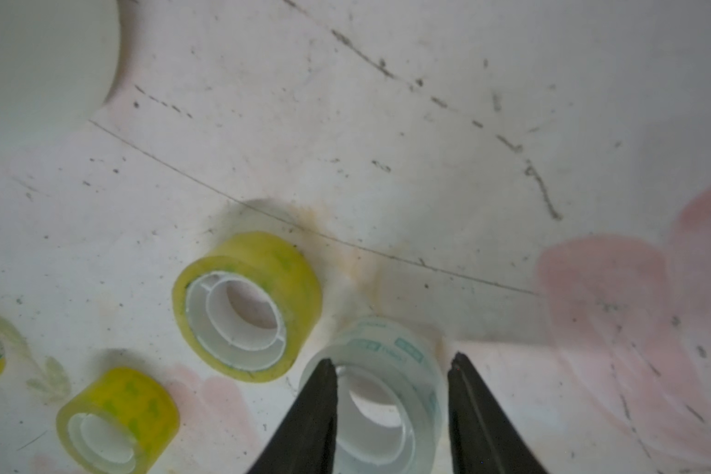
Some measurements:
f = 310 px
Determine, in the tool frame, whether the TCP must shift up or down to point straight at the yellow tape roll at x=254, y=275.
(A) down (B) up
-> B
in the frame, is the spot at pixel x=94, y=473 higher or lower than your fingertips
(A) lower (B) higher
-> A
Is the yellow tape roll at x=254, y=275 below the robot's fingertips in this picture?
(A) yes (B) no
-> B
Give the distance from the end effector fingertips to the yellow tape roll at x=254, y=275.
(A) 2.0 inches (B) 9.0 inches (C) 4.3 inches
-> A
